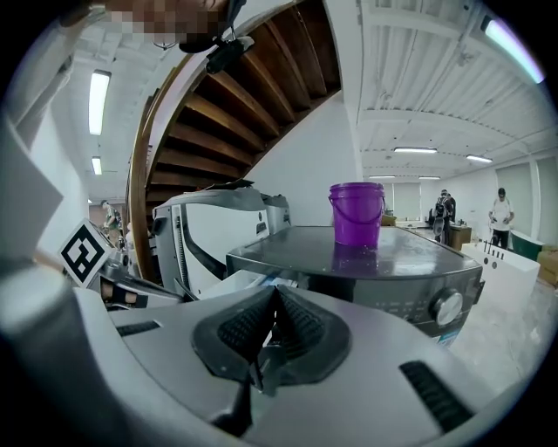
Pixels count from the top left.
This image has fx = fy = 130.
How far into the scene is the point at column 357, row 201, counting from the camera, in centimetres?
around 31 centimeters
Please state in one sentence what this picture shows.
The picture shows a gripper facing a grey appliance with a purple bucket on top, in a white room with a wooden staircase.
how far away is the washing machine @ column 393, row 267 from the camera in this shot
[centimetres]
around 18 centimeters
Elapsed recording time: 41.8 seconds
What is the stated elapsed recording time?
The elapsed recording time is 41.8 seconds.
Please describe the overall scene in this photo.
The photo shows a bright indoor workspace with white walls and ceiling lights, seen through a wide-angle lens above a gripper. A purple bucket rests on a dark-topped appliance with a round knob, and another appliance-like object stands to its left. A wooden staircase rises behind them, and people are visible in the background.
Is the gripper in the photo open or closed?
It appears closed.
